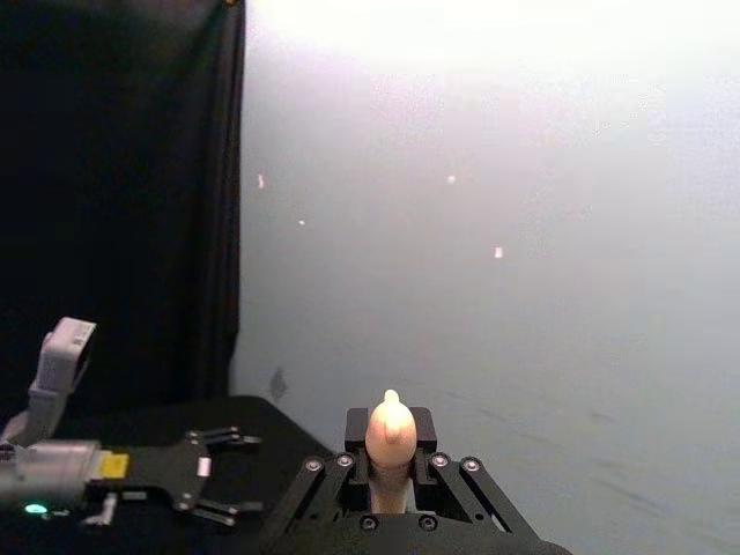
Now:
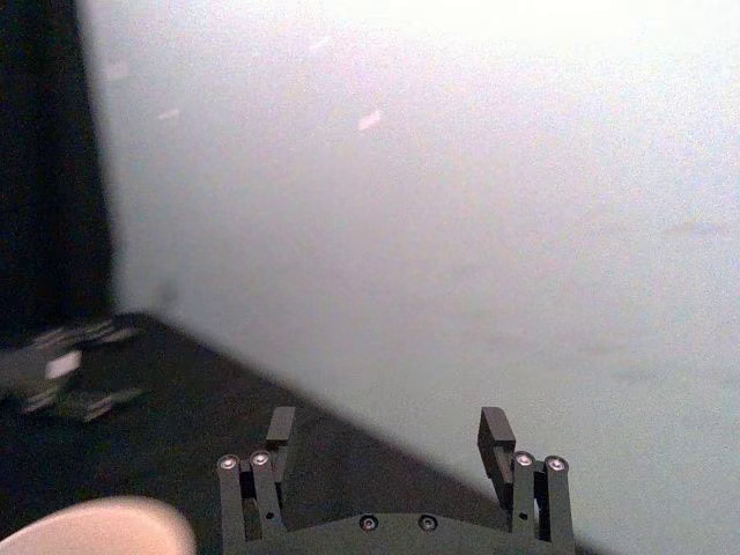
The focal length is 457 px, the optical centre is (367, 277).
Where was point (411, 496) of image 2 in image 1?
out of view
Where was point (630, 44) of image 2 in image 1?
out of view
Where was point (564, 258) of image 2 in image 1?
[719, 422]
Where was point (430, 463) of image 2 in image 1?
out of view
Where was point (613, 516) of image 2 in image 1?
out of view
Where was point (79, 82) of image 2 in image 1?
[228, 189]
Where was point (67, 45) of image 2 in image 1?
[224, 160]
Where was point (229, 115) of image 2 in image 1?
[358, 230]
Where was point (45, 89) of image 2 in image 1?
[201, 195]
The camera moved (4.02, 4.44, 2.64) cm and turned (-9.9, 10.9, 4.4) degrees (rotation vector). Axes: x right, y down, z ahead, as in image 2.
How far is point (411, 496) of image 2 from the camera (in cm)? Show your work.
Same point in image 1: out of view, so can't triangulate
Estimated depth: about 44.1 cm
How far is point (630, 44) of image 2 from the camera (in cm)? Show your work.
Same point in image 1: out of view, so can't triangulate
Estimated depth: about 32.6 cm
